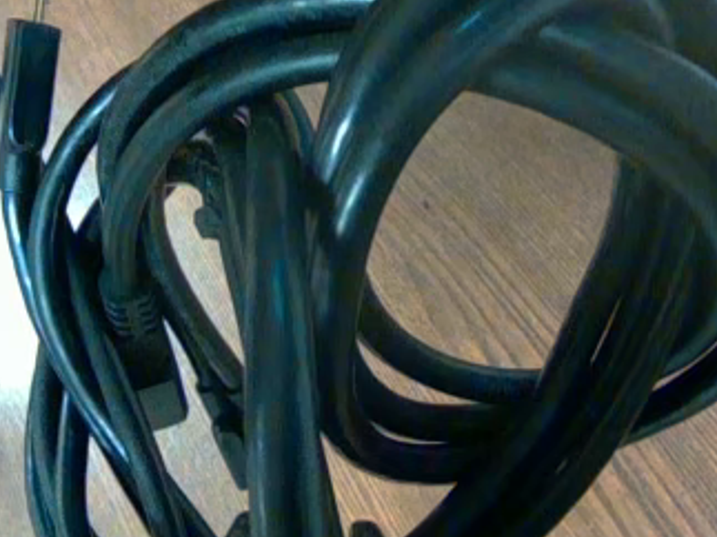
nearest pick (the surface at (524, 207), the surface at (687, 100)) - The surface at (687, 100)
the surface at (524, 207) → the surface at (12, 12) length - 349 millimetres
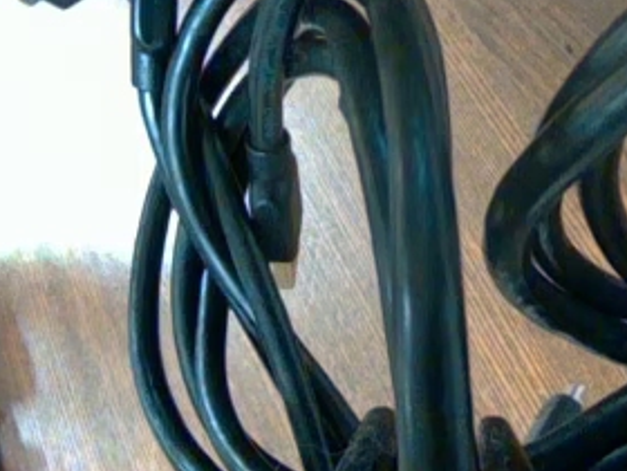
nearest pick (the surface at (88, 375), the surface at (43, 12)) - The surface at (88, 375)
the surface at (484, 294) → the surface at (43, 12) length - 328 millimetres
